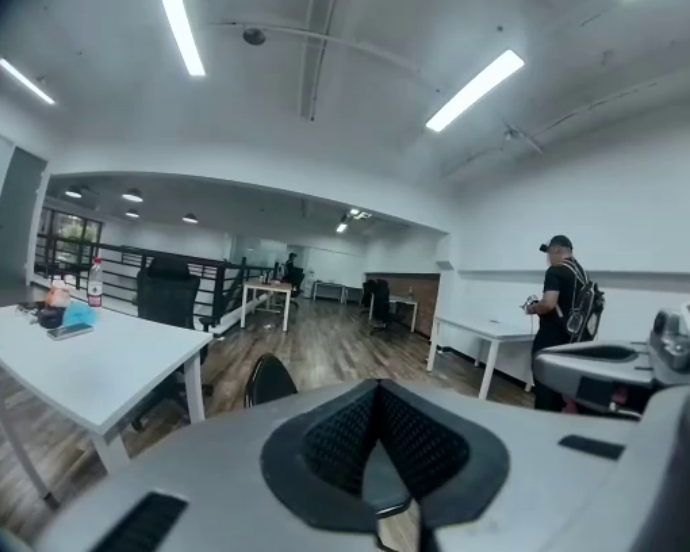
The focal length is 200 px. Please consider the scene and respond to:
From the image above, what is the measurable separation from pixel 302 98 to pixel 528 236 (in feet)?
11.996

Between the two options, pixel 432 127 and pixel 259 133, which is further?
pixel 259 133

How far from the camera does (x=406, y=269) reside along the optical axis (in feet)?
17.064

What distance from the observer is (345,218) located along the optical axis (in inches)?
216.97

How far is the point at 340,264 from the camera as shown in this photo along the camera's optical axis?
5.831 meters

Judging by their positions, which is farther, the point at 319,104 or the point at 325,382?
the point at 319,104

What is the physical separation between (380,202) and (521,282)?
2.383 meters

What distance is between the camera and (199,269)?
115.37 inches

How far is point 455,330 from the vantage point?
3.179m

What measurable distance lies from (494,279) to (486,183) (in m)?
1.616

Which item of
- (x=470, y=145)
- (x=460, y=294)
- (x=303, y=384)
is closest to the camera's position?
(x=303, y=384)

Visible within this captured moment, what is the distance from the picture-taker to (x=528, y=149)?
187.4cm

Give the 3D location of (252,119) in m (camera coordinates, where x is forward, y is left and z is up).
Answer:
(2.690, 1.527, 2.434)

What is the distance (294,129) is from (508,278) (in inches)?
154.29

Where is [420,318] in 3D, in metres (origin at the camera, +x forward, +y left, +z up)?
(4.377, -1.695, -0.982)

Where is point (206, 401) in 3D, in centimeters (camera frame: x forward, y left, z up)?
(130.9, 110.0, -94.7)

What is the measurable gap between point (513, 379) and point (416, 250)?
139.71 inches

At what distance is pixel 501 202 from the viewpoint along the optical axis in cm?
241.0

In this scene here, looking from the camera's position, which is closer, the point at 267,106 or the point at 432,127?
the point at 432,127

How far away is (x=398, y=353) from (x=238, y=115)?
14.993ft

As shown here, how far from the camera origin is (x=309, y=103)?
8.260 ft

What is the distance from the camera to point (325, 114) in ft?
9.065

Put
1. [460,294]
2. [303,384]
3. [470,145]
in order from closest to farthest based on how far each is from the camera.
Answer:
1. [303,384]
2. [470,145]
3. [460,294]
